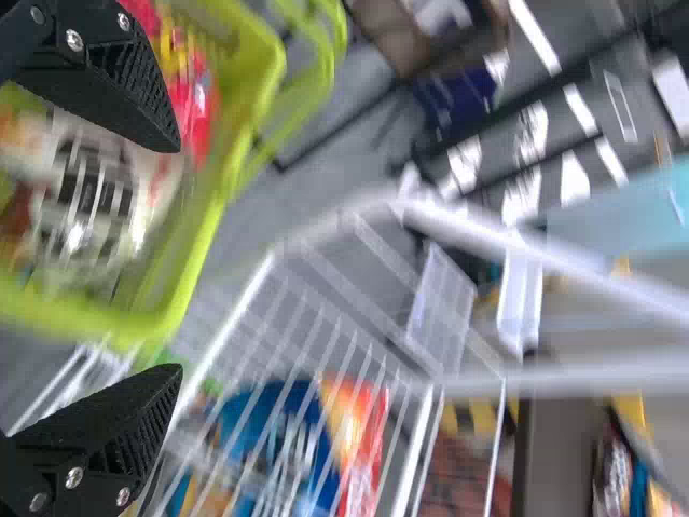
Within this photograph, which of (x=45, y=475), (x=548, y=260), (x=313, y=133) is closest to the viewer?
(x=45, y=475)

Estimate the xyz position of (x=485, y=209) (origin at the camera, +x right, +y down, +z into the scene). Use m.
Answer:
(0.912, -0.315, 2.732)

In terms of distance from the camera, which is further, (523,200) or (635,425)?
(523,200)

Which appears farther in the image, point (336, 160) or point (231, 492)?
point (336, 160)

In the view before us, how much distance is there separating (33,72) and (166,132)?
0.147ft

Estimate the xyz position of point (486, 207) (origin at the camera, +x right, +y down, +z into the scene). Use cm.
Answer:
(92.5, -33.1, 274.8)

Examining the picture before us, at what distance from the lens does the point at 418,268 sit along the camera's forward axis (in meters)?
2.115

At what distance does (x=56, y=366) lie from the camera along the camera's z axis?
41.16 inches

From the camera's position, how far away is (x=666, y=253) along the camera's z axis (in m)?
1.616

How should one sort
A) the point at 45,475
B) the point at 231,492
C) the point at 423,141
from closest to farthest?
1. the point at 45,475
2. the point at 231,492
3. the point at 423,141

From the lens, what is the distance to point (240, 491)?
1.349 ft

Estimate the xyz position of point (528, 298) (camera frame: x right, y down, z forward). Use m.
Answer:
(0.742, 0.161, 1.698)

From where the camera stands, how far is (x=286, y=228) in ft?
5.473

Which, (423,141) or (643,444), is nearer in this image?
(643,444)

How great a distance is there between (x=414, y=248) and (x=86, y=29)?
2.074 m

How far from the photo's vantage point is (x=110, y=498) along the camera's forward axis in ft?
0.351

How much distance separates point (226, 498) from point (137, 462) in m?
0.350

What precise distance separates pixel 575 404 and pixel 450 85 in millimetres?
1818

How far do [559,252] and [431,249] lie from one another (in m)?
1.785

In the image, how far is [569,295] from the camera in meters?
1.798

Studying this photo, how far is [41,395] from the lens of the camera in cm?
97.5

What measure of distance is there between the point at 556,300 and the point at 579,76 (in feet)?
2.962

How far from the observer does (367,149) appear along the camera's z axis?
6.956 ft
